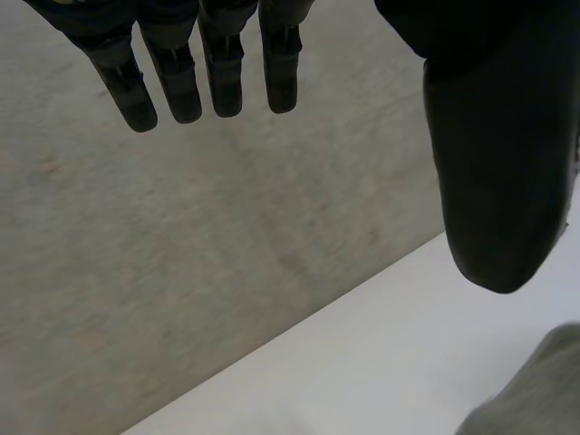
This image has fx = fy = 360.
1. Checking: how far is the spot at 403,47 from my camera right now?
0.773 metres.
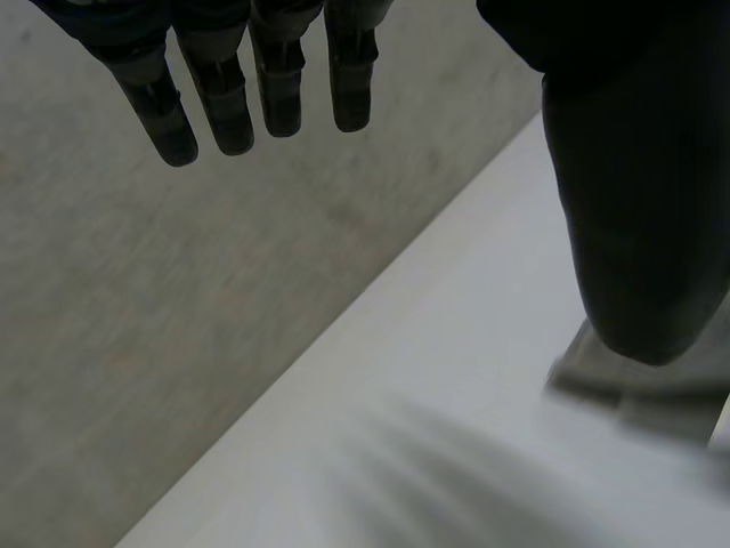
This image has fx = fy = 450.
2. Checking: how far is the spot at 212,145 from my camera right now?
0.572 metres.
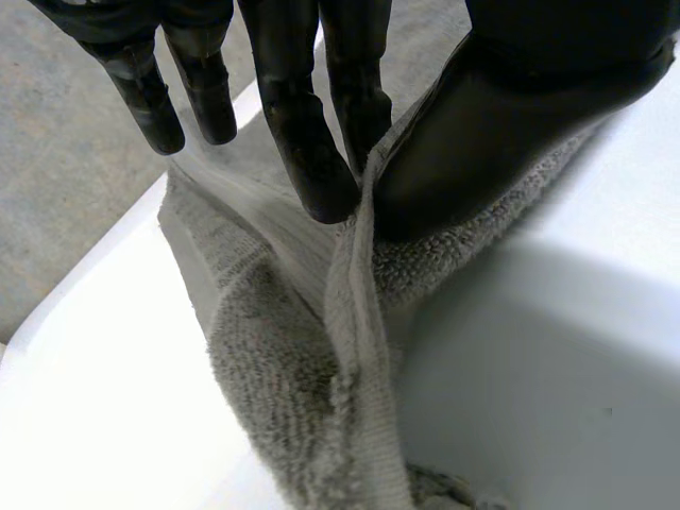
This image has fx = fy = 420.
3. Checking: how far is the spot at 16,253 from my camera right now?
0.545 metres.
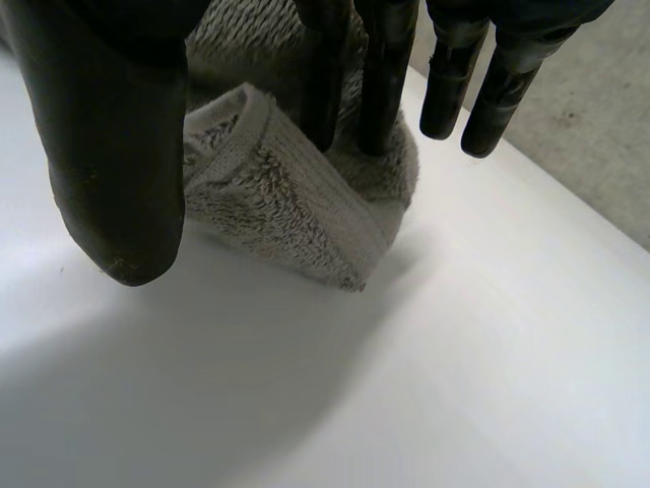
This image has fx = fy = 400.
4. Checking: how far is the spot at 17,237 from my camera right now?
0.198 metres.
